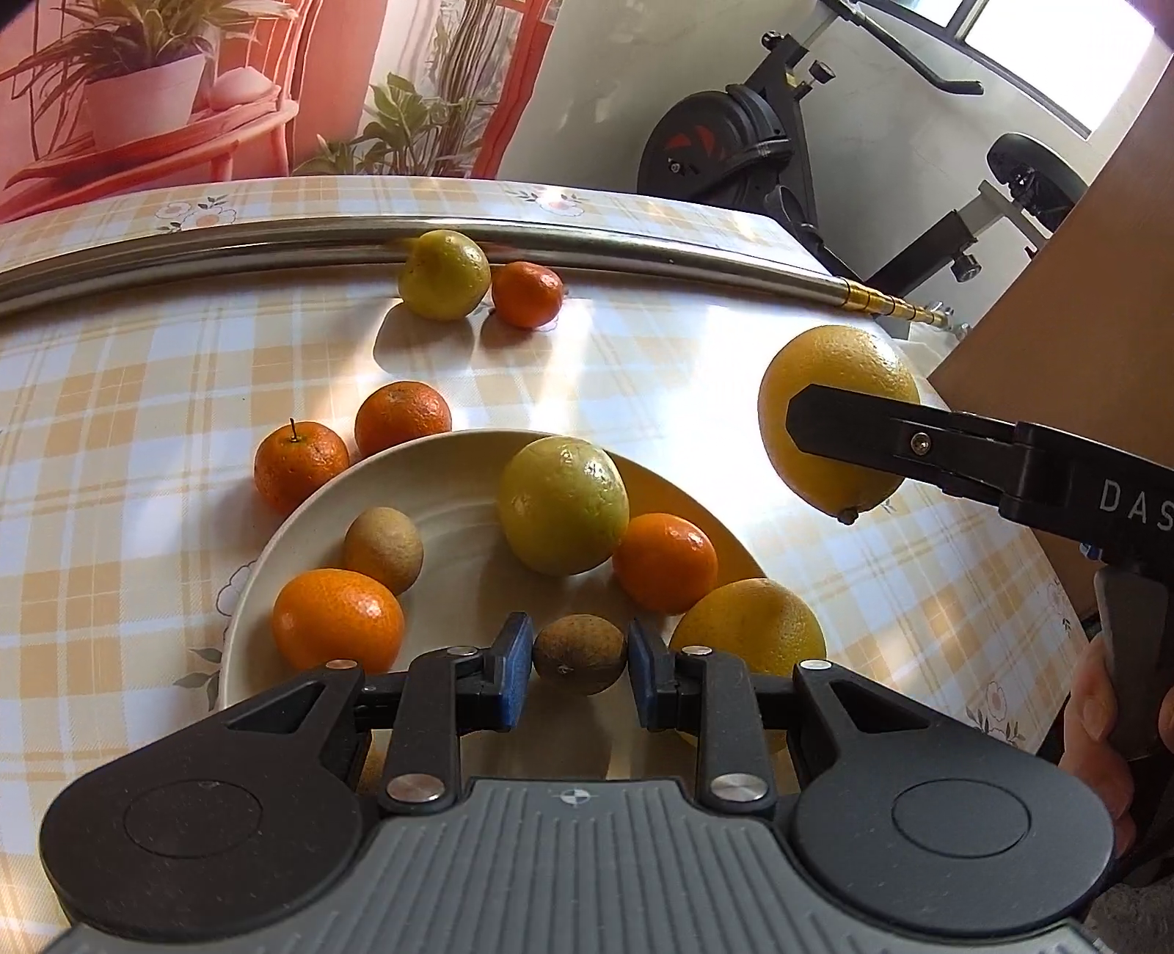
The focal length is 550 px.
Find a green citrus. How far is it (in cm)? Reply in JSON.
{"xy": [444, 274], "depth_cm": 24.0}
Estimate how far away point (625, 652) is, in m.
0.14
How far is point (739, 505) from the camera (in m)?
0.26
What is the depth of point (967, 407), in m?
0.46
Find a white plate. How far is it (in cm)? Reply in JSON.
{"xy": [455, 476], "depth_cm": 19.6}
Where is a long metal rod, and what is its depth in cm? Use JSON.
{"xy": [587, 246], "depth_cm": 31.9}
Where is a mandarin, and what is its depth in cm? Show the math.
Location: (527, 293)
Edge pixels: (491, 296), (565, 296)
Size in pixels = 565 − 491 = 74 px
True size ≈ 3.8 cm
Distance from the camera = focal length × true size / size in pixels = 550 × 3.8 / 74 = 28.2 cm
